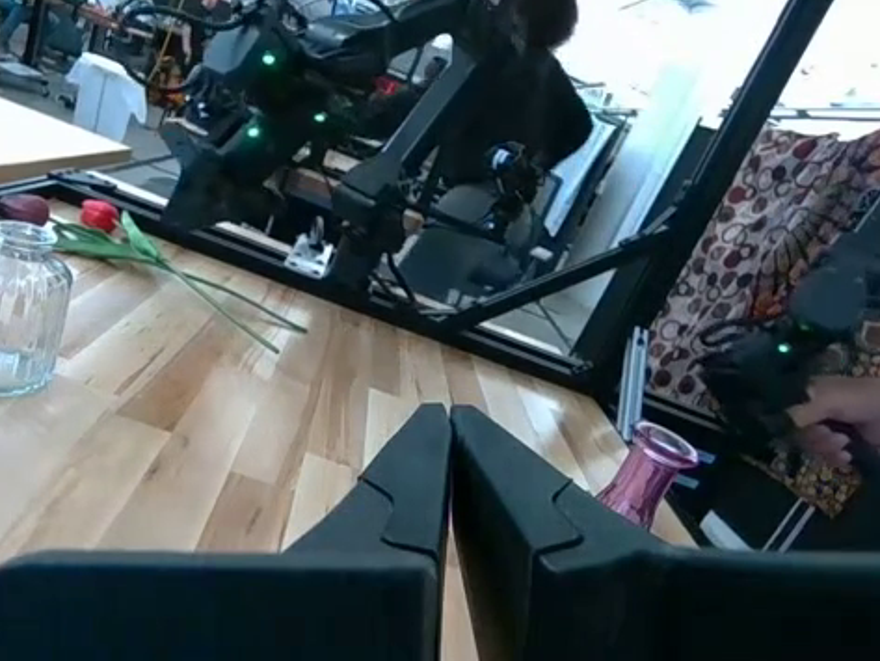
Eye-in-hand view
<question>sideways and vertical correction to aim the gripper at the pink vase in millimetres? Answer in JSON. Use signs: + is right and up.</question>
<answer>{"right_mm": 99, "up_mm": -104}</answer>
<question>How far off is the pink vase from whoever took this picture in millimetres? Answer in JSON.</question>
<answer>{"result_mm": 267}</answer>
